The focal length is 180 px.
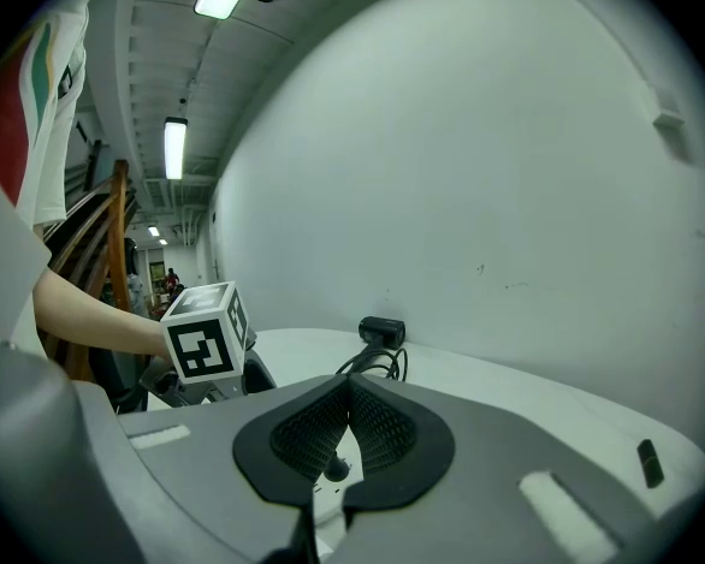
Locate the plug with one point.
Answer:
(335, 467)

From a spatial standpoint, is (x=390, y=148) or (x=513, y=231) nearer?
(x=513, y=231)

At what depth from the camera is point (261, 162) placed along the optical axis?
98.9 centimetres

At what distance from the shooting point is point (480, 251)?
0.339 metres

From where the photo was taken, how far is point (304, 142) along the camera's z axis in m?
0.667

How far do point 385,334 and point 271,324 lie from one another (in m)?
0.977

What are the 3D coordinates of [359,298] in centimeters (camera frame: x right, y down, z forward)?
(2.2, 5.5, 58.9)

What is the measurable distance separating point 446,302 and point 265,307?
1166 millimetres

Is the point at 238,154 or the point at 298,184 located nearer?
the point at 298,184

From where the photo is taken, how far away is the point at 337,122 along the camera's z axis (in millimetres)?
532

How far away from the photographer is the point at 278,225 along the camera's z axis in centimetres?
90.2

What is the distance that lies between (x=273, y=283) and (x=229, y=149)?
1937 millimetres

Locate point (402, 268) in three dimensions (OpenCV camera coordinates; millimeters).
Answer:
(132, -35, 471)

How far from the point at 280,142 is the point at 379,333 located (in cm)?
105.7

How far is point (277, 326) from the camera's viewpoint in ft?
3.599

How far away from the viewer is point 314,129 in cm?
61.6

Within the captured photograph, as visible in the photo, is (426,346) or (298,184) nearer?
(426,346)

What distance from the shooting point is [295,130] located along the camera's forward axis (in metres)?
0.706
